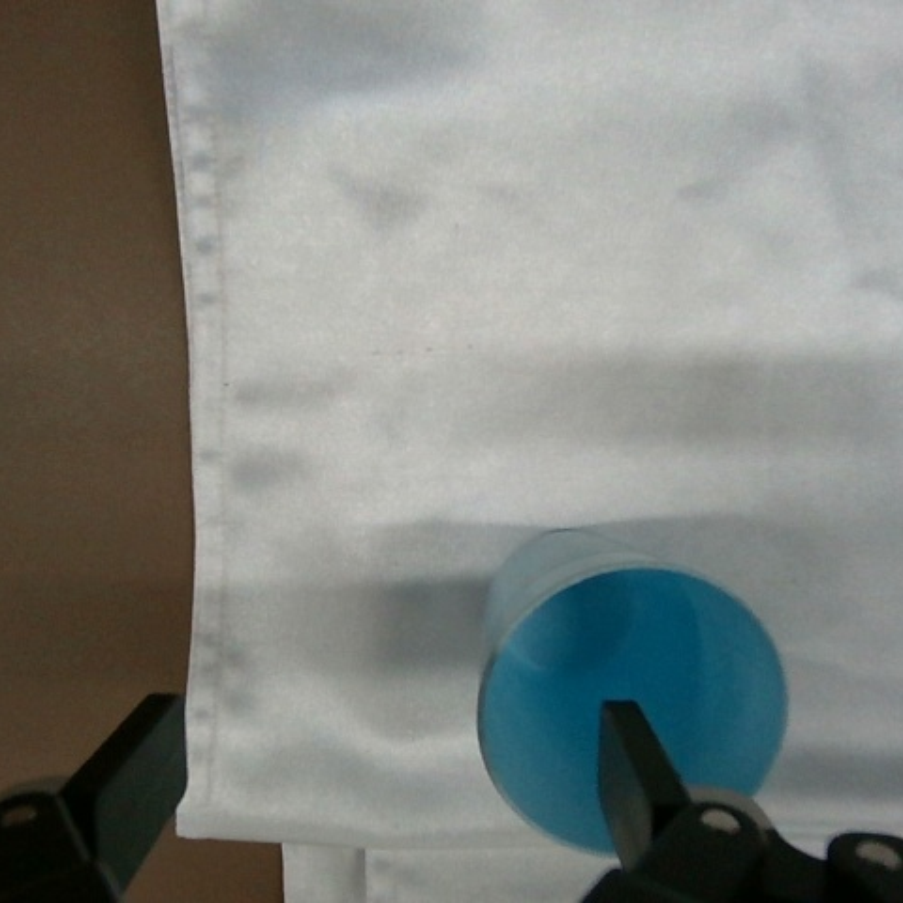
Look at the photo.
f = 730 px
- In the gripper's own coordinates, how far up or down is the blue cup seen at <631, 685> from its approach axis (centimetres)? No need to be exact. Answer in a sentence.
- The up/down move of the end effector in its own frame that lines it up with the blue cup seen at <631, 685> is 2 centimetres down.
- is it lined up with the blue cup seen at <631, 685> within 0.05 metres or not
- No.
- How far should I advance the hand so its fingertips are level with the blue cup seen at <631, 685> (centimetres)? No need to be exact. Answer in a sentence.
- For the fingertips to be even with the blue cup seen at <631, 685>, the arm must advance 8 centimetres.
